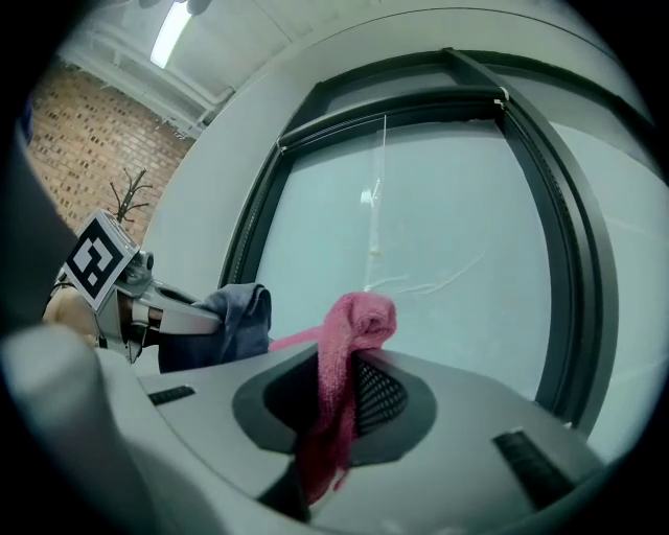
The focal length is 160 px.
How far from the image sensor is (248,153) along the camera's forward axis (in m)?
0.53

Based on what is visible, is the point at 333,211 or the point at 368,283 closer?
the point at 368,283

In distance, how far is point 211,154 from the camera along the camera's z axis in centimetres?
43.6

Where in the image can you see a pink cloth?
[345, 366]

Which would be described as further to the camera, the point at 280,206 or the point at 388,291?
the point at 280,206

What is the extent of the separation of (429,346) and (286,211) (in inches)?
22.26

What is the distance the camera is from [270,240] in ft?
1.77

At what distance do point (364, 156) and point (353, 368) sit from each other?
539mm

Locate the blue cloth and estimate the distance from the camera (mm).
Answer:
(230, 324), 164 mm

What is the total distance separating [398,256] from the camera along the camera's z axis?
1.023ft

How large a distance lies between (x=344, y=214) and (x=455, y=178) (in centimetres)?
28.8

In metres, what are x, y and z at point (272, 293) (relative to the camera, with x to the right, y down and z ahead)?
(-0.195, 0.086, 0.463)

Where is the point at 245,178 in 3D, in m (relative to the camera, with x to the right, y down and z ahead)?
(-0.365, -0.352, 0.539)

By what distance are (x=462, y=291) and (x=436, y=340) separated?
99 mm

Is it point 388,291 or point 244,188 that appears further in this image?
point 244,188

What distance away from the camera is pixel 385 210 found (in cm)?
35.4

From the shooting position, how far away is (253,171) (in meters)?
0.56

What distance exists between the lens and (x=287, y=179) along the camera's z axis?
60.2 centimetres

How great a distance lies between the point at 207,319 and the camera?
14.7cm
